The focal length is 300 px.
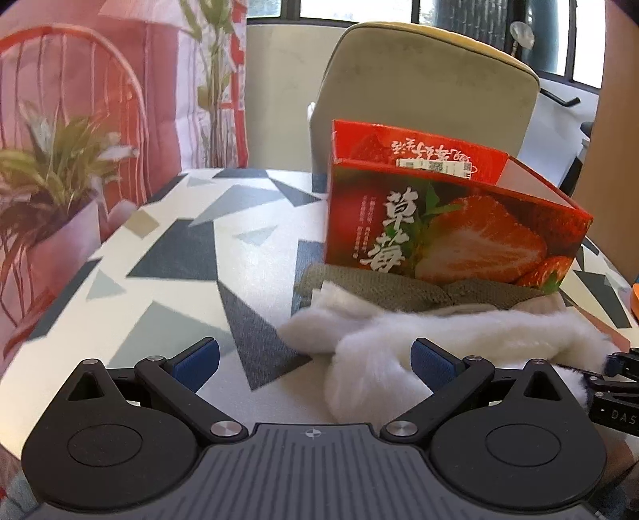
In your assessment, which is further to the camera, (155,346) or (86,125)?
(86,125)

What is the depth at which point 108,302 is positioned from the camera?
25.7 centimetres

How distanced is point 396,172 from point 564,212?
7.67 inches

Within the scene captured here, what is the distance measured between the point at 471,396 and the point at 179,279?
0.293 m

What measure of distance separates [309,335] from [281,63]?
5.300ft

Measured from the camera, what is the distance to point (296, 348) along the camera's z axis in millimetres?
225

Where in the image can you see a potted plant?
[52, 168]

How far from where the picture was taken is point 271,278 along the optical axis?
0.307 meters

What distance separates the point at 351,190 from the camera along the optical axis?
9.45 inches

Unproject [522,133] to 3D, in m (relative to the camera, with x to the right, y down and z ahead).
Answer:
(0.443, -0.292, 0.474)

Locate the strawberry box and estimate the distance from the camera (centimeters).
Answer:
[451, 224], 24.9 centimeters

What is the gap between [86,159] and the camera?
0.287 meters

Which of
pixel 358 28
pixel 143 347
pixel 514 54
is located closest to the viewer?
pixel 143 347

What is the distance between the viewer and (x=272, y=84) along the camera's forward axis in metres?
1.393

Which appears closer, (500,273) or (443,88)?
(500,273)

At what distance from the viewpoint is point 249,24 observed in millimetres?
1229

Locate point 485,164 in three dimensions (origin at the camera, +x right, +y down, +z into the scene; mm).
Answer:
(282, -175, 414)

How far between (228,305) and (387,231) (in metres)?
0.161

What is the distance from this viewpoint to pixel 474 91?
15.73 inches
